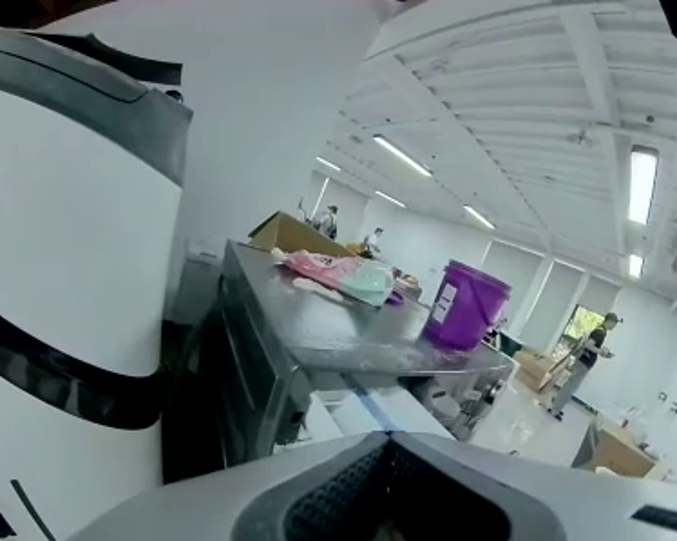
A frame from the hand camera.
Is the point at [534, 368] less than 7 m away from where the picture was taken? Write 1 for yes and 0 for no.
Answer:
1
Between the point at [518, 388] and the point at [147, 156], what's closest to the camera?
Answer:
the point at [147, 156]
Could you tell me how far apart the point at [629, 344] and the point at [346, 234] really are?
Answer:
5.22 m
